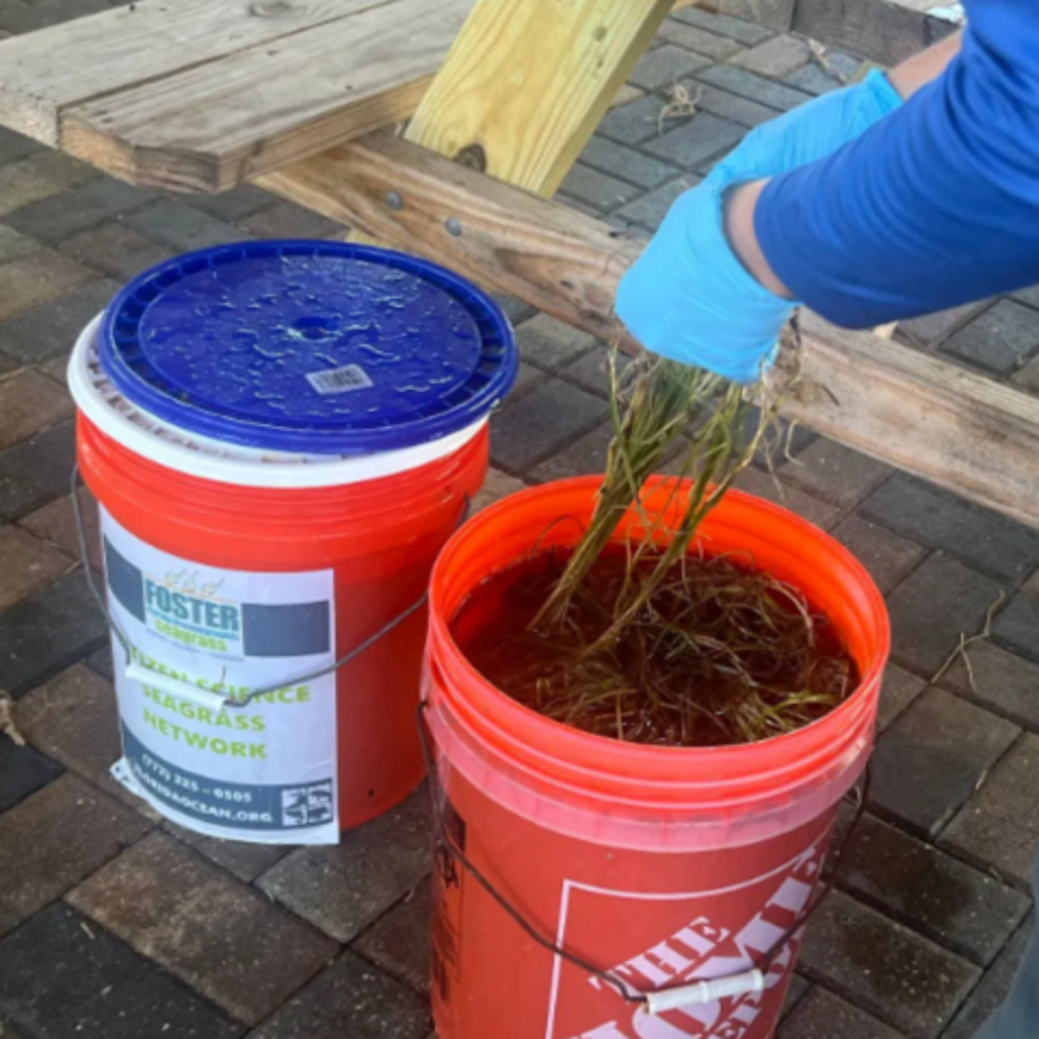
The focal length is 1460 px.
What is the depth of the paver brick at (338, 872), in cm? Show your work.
Endpoints: (258, 887), (427, 803)
Real size: about 24.6 cm
Apparent size = sqrt((427 - 258)^2 + (887 - 803)^2) = 189 px
Depth = focal length * real size / apparent size = 1460 * 24.6 / 189 = 190.0 cm
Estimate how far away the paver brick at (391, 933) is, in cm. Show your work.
Endpoints: (424, 877), (424, 993)
Real size: about 14.6 cm
Apparent size = 993 - 877 = 116 px
Depth = focal length * real size / apparent size = 1460 * 14.6 / 116 = 183.8 cm
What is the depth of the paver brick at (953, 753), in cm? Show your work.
Endpoints: (974, 704), (888, 812)
Real size: about 20.4 cm
Apparent size = sqrt((974 - 888)^2 + (812 - 704)^2) = 138 px
Depth = focal length * real size / apparent size = 1460 * 20.4 / 138 = 215.8 cm
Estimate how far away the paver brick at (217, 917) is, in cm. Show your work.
Endpoints: (110, 860), (296, 989)
Real size: about 28.3 cm
Apparent size = sqrt((296 - 110)^2 + (989 - 860)^2) = 226 px
Depth = focal length * real size / apparent size = 1460 * 28.3 / 226 = 182.8 cm
